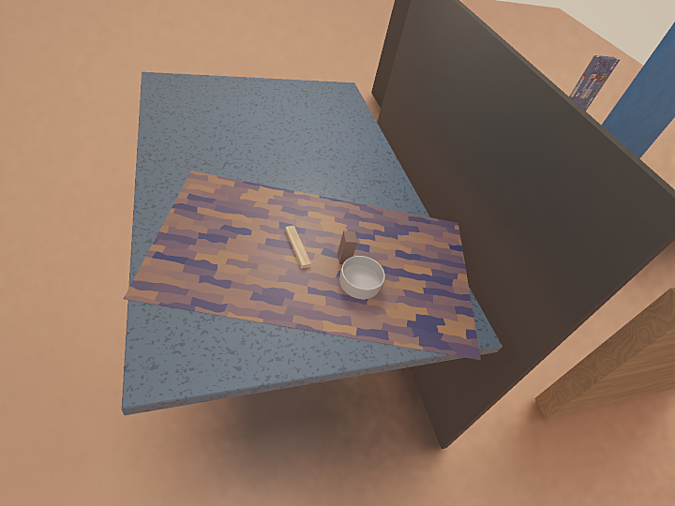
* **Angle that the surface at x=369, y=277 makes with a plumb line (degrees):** 90
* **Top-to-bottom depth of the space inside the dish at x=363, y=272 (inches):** 1.1
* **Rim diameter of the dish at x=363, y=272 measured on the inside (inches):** 3.5
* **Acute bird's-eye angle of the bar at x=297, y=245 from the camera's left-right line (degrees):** 68
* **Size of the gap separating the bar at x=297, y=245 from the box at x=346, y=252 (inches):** 2.6
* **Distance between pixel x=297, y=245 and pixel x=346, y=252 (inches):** 4.5
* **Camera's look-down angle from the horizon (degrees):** 46
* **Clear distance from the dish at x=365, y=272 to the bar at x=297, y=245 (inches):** 2.6
